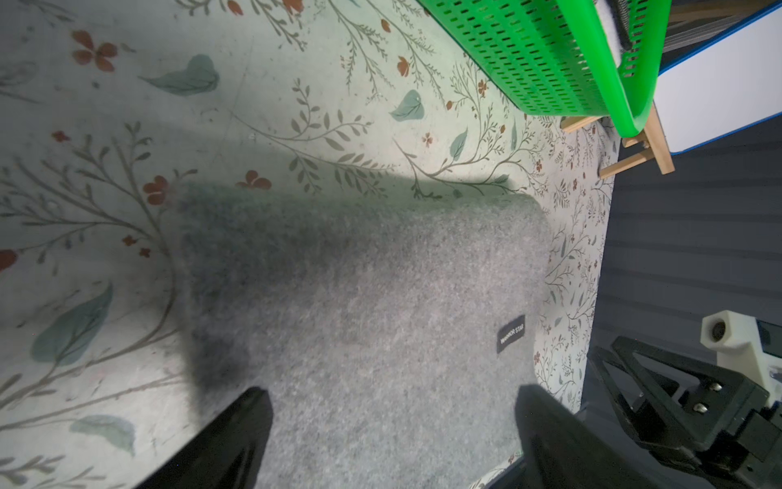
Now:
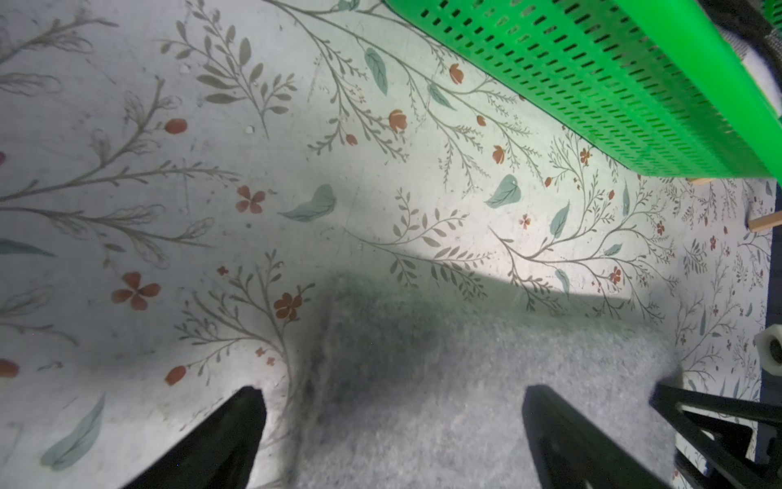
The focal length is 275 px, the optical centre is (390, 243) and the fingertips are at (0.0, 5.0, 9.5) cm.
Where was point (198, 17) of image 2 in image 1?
out of view
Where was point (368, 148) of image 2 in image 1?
[257, 23]
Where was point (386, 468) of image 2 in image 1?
[289, 359]
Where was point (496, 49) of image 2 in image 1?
out of view
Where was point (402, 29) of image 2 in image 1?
out of view
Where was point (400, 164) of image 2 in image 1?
[297, 51]
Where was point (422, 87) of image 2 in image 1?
out of view
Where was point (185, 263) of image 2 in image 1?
[2, 118]
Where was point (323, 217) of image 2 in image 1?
[203, 94]
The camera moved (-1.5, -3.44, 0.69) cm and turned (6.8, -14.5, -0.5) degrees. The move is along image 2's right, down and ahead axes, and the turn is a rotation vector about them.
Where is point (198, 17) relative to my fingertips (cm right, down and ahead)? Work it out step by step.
Match in image 1: out of view, so can't triangulate
Depth: about 11.6 cm
Right of the camera: about -8.1 cm
Down from the camera: about -9.0 cm
Offset = (right, down, depth) - fingertips = (-8.1, -9.0, 11.6) - (0.0, 5.0, 9.5) = (-8.1, -14.0, 2.1) cm
Between the fingers? no
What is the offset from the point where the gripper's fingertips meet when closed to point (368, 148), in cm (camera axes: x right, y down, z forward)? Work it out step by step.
Match in image 1: (257, 23)
Lens distortion: small, but non-square pixels can throw off triangulation
Depth: about 14.8 cm
Right of the camera: about -1.2 cm
Down from the camera: about -4.8 cm
Offset = (right, down, depth) - fingertips = (-1.2, -4.8, 14.8) - (0.0, 5.0, 9.5) = (-1.2, -9.8, 5.3) cm
Between the fingers? no
